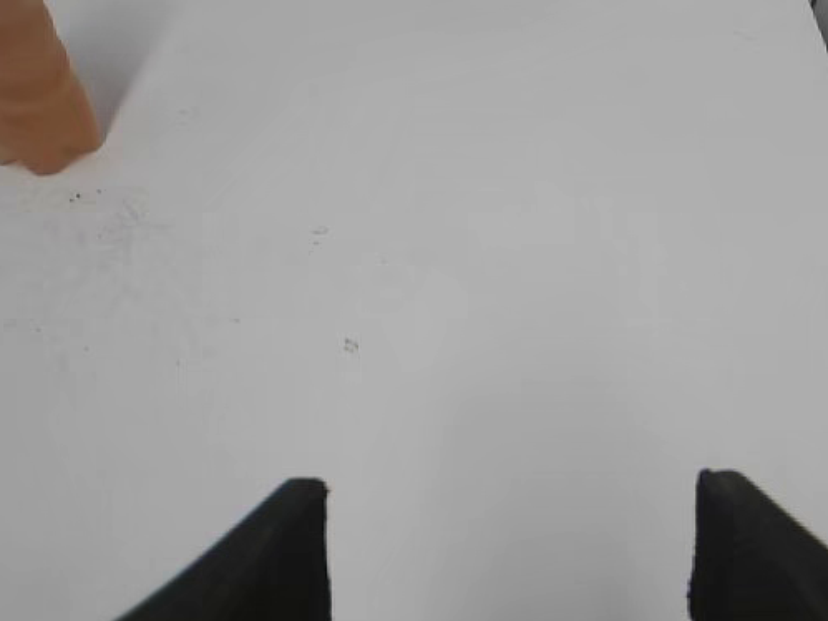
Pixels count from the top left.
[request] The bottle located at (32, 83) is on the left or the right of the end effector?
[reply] left
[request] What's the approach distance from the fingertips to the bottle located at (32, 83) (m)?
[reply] 0.361
